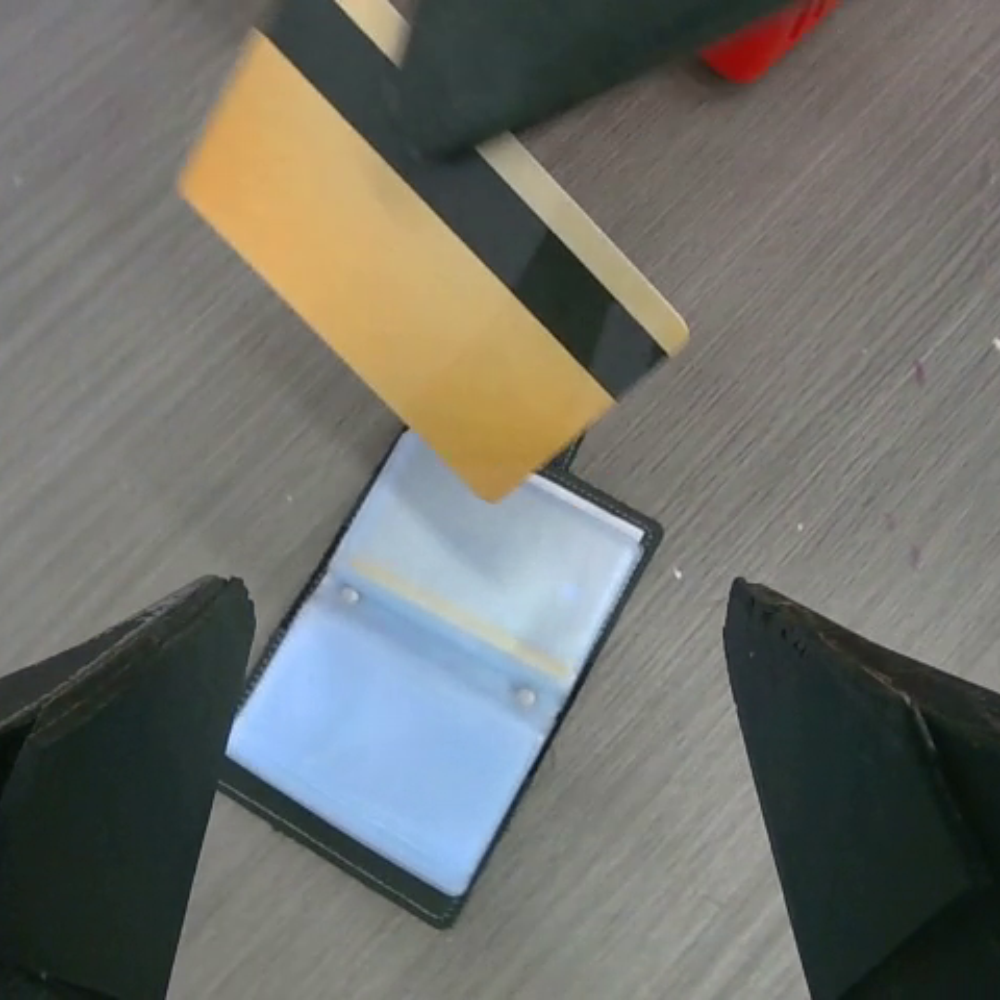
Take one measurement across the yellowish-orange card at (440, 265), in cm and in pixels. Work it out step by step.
Actual span ≈ 8.6 cm
Edges: (242, 53), (589, 424)
Span in pixels = √((589 - 242)² + (424 - 53)²) = 508 px
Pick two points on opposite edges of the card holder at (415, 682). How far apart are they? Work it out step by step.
Actual span ≈ 10.0 cm
Edges: (304, 592), (557, 728)
Span in pixels = √((557 - 304)² + (728 - 592)²) = 287 px
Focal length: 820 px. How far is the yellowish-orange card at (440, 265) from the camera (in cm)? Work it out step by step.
Distance = focal length · actual span / span in pixels = 820 · 8.6 / 508 = 13.9 cm
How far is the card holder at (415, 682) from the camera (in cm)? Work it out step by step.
Distance = focal length · actual span / span in pixels = 820 · 10.0 / 287 = 28.6 cm
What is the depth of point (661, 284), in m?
0.324
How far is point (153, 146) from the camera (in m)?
0.342
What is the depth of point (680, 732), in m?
0.283
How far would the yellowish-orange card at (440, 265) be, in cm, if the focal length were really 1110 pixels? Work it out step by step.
Distance = focal length · actual span / span in pixels = 1110 · 8.6 / 508 = 18.8 cm
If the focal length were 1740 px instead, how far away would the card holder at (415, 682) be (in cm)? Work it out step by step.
Distance = focal length · actual span / span in pixels = 1740 · 10.0 / 287 = 60.6 cm
